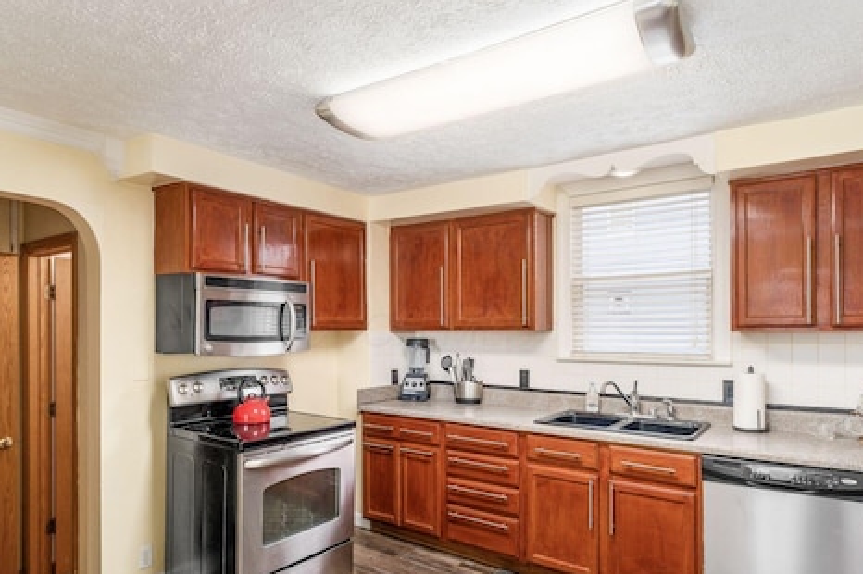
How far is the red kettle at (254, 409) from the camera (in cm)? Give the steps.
Endpoints: (232, 411), (271, 411)
Real size ≈ 20.7 cm
Size in the image = 271 - 232 = 39 px
Focal length ≈ 580 px
Distance = focal length · real size / size in the image = 580 · 20.7 / 39 = 307.8 cm
